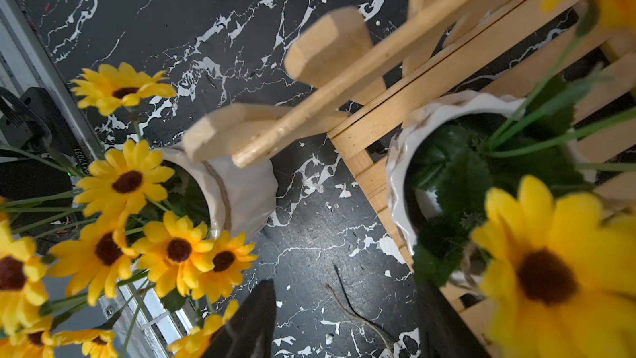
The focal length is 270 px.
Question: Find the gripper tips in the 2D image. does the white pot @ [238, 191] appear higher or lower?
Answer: Higher.

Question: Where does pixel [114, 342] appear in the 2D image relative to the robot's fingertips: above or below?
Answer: Below.

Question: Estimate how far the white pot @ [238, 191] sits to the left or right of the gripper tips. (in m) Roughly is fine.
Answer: 0.08 m to the left.

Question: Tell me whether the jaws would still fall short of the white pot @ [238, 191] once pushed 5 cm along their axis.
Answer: Yes

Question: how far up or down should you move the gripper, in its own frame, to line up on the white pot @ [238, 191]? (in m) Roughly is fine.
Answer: 0.03 m down.

